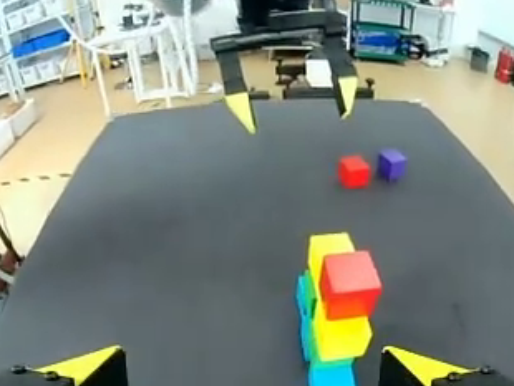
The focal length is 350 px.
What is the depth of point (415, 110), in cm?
65.6
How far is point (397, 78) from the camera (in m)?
3.165
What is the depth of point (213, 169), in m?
0.500
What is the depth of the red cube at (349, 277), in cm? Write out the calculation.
True size ≈ 4.0 cm
Edges: (346, 252), (354, 318)
Size in the image = sqrt((354 - 346)^2 + (318 - 252)^2) = 66 px
Distance from the camera = focal length * true size / size in the image = 350 * 4.0 / 66 = 21.2 cm
